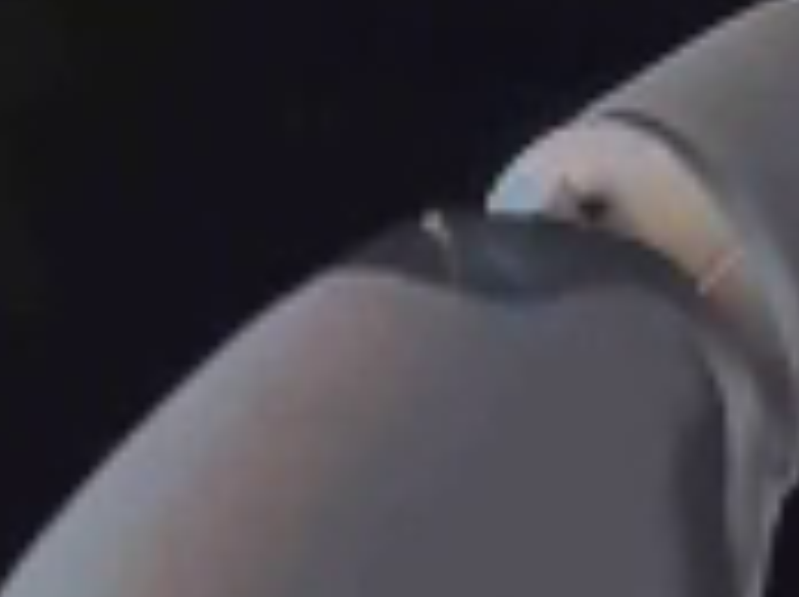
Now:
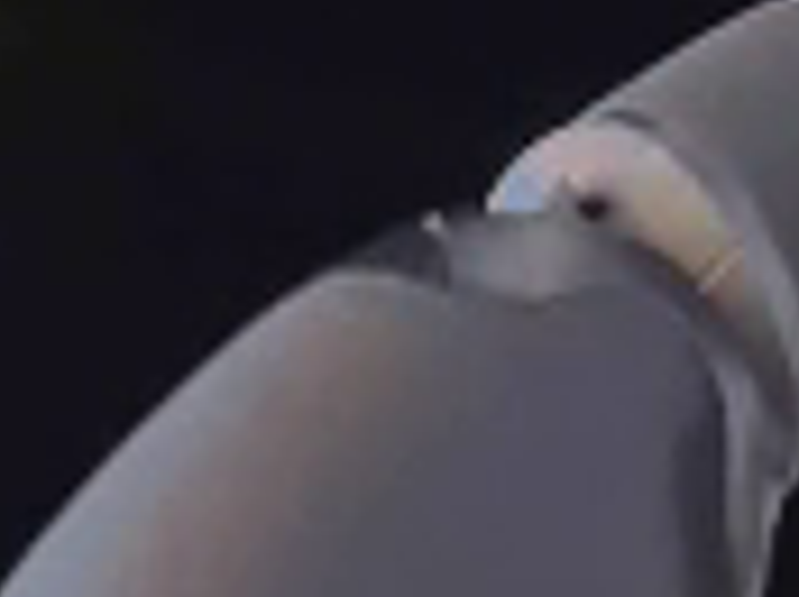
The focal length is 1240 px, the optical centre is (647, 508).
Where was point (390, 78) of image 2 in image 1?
[391, 86]
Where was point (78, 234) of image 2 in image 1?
[79, 240]
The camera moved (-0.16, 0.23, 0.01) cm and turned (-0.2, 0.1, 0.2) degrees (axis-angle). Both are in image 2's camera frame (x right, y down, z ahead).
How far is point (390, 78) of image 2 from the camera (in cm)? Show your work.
In image 1: (391, 86)
Lens distortion: too large to triangulate
Depth ~ 78.7 cm
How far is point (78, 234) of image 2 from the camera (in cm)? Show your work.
In image 1: (79, 240)
Lens distortion: too large to triangulate
Depth ~ 85.2 cm
